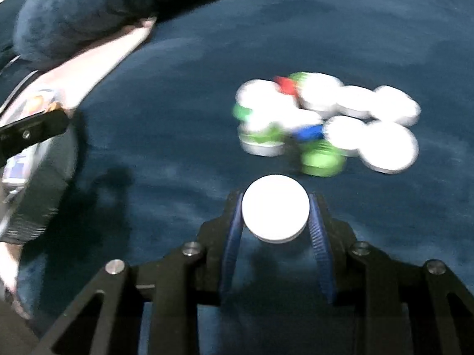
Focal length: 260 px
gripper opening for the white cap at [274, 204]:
31 millimetres
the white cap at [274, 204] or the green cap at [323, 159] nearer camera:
the white cap
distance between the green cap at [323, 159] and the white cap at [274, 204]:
75 millimetres
